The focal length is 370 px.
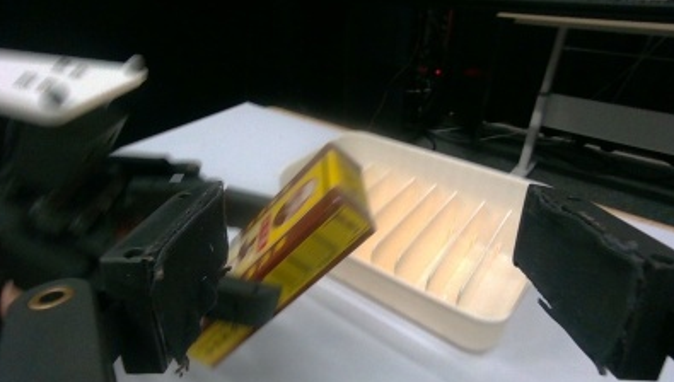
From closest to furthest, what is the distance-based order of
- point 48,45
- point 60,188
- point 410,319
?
point 60,188 → point 410,319 → point 48,45

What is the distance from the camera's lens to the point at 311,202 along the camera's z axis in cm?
16.5

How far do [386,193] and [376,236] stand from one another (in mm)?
80

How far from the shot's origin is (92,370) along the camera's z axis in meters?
0.044

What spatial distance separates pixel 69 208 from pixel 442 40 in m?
2.253

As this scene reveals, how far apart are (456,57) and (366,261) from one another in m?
2.125

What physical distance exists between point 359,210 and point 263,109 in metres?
0.651

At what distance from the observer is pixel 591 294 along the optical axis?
0.072 metres

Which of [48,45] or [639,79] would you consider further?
[639,79]

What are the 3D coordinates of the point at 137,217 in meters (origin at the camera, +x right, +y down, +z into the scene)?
(-0.105, 0.014, 0.194)

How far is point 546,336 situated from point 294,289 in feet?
0.830

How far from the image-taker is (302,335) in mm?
312

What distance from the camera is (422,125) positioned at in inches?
83.50

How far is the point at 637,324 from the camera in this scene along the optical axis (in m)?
0.063

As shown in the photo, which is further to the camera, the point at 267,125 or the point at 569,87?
the point at 569,87

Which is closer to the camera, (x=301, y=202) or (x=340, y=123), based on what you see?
(x=301, y=202)

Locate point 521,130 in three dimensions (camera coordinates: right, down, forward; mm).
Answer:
(1081, -356, 2174)

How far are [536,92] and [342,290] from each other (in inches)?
81.58

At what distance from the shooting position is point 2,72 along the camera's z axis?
143mm

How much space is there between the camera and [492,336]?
0.277m

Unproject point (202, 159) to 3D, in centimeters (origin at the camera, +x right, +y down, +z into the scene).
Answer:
(-21.1, -5.0, 57.7)

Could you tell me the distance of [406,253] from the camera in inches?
12.26

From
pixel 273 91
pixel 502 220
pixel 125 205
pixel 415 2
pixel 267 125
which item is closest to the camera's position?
pixel 125 205
